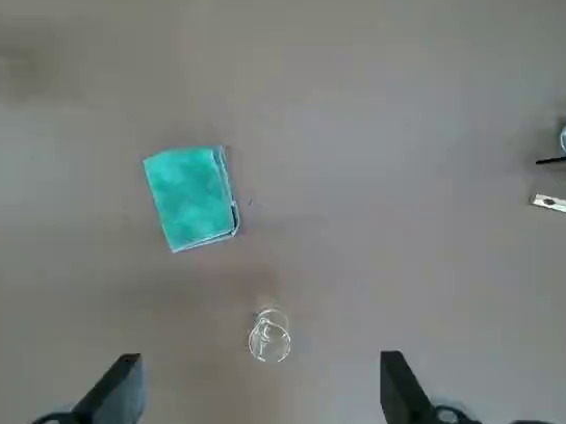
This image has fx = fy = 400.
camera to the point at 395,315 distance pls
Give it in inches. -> 25.0 in
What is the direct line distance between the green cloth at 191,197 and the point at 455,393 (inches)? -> 20.7 in
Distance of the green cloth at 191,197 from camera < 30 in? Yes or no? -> yes
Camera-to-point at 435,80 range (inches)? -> 23.7 in
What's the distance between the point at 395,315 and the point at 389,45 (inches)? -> 16.4 in
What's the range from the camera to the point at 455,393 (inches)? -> 25.5 in
